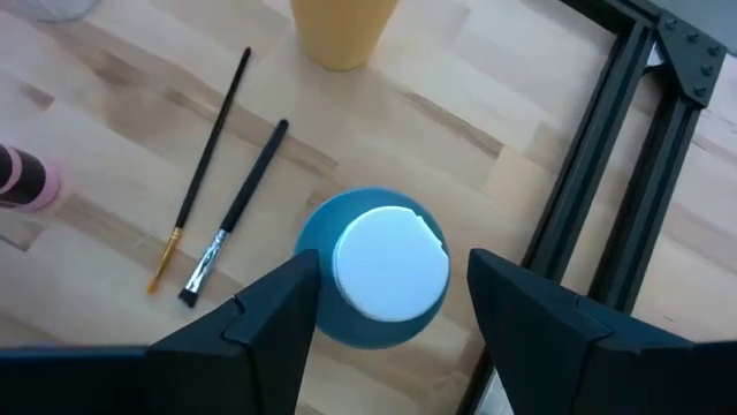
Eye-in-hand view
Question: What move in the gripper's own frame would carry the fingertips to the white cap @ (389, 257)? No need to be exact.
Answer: left by 0cm, up by 1cm, back by 1cm

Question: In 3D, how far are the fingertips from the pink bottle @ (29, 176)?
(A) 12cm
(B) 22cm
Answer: (B) 22cm

